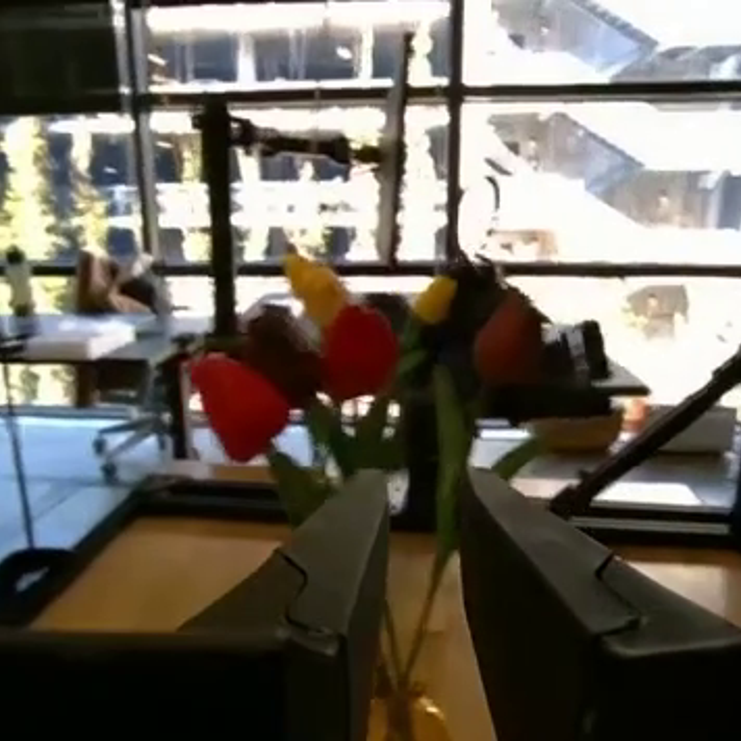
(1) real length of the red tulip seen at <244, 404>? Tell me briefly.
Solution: 1.7 inches or so.
